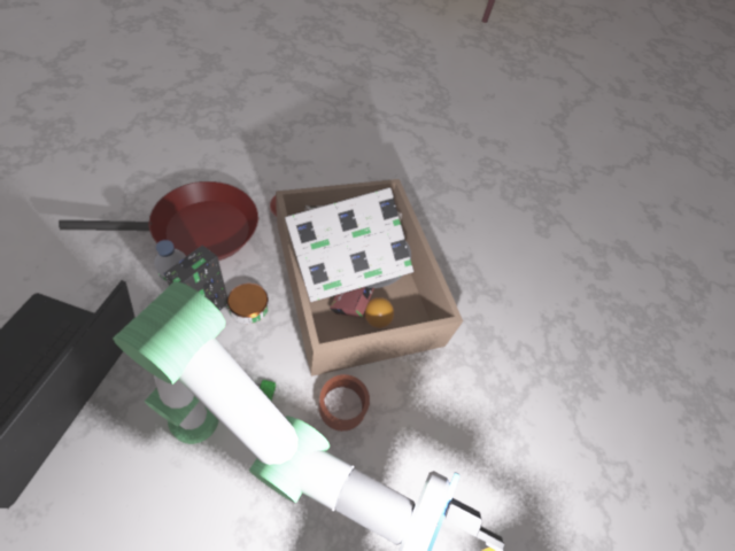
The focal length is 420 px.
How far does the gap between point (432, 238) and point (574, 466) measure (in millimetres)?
595

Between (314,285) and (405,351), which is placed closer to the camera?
(314,285)

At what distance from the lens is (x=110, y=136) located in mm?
1138

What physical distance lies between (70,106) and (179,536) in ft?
3.786

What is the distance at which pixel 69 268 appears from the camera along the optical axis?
35.55 inches

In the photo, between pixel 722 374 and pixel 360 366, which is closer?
pixel 360 366

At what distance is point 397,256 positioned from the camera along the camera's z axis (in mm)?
819

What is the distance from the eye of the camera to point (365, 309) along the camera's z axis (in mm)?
904

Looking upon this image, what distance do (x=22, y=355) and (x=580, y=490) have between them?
1.072 meters

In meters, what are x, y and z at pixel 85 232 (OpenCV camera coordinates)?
(-0.640, -0.098, 0.958)

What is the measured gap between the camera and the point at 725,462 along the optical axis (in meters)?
0.874

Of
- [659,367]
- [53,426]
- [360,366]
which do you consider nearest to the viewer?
[53,426]

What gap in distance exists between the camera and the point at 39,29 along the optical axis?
1356mm

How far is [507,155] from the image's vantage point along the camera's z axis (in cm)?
134.3

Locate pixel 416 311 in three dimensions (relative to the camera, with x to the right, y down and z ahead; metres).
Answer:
(0.112, 0.083, 0.965)

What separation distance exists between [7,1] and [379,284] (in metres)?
1.637

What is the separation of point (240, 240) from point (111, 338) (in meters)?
0.362

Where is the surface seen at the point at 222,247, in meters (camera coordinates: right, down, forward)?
(-0.339, -0.066, 0.985)

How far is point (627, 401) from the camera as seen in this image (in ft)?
3.016

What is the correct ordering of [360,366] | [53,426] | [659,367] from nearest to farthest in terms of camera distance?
1. [53,426]
2. [360,366]
3. [659,367]

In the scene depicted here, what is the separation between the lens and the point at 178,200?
40.15 inches

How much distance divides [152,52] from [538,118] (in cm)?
131.9
